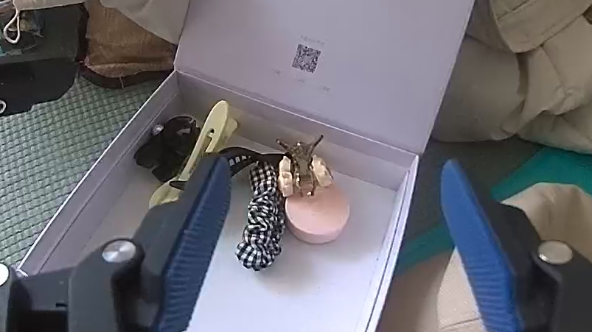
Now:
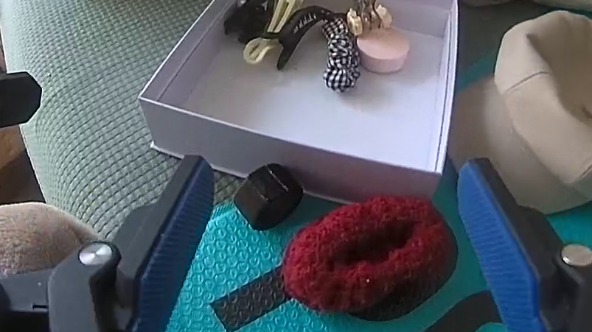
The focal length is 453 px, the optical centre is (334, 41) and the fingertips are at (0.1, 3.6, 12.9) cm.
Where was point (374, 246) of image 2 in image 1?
out of view
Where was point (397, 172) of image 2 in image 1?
out of view
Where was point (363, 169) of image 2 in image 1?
out of view
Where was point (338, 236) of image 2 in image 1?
out of view
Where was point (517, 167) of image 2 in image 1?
out of view
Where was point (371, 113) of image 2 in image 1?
[290, 298]
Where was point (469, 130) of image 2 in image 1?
out of view
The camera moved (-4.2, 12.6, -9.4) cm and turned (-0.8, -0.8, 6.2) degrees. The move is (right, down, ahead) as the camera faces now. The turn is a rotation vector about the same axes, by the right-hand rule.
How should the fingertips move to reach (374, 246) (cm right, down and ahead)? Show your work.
Same point in image 1: out of view, so can't triangulate
Depth by eye ≈ 25.8 cm
Right of the camera ≈ 2.5 cm
Down from the camera ≈ 12.7 cm
Offset = (right, down, depth) − fingertips = (2.5, 12.7, 25.8) − (0.1, 3.6, 12.9) = (2.4, 9.1, 12.9) cm
Would closing now pinch that exact spot? no
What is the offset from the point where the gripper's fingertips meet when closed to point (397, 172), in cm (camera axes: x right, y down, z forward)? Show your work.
Same point in image 1: out of view, so can't triangulate
Depth by eye ≈ 28.7 cm
Right of the camera ≈ 4.1 cm
Down from the camera ≈ 8.6 cm
Offset = (right, down, depth) − fingertips = (4.1, 8.6, 28.7) − (0.1, 3.6, 12.9) = (4.0, 5.0, 15.8) cm
Would closing now pinch that exact spot? no
